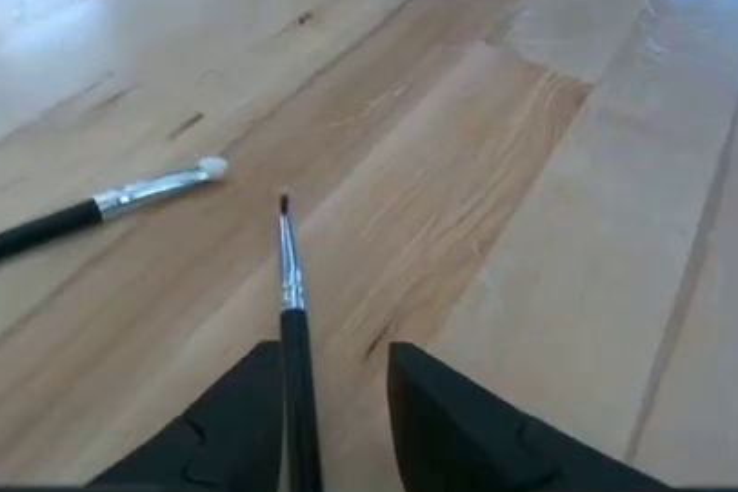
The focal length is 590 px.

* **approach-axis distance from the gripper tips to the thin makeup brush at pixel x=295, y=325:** 26 millimeters
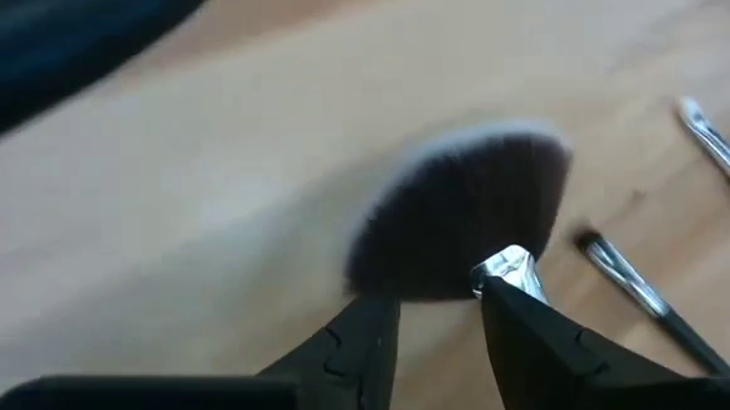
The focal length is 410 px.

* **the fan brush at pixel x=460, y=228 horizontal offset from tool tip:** right by 7 millimeters
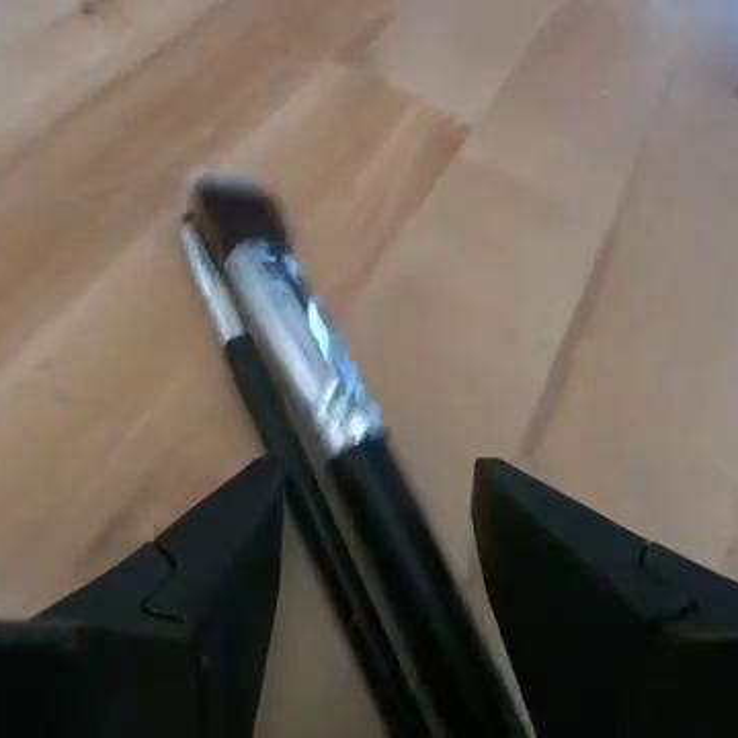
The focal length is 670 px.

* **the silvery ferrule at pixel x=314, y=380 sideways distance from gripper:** left by 11 millimeters
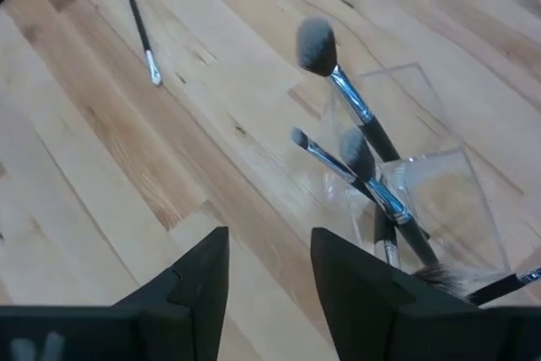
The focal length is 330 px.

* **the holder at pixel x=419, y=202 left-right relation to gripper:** right
